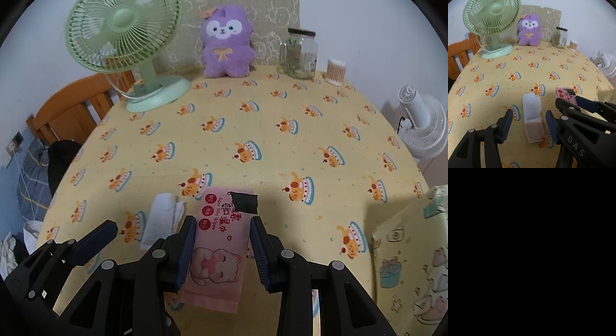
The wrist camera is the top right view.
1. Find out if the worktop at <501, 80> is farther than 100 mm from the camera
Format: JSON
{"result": true}
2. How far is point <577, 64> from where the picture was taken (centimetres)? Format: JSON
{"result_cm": 32.6}
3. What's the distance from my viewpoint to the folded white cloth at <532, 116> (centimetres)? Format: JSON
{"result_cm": 13.5}
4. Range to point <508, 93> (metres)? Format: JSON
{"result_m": 0.181}
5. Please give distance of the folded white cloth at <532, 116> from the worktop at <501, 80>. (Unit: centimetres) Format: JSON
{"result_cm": 13.4}
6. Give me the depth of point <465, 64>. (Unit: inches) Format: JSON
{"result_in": 18.7}
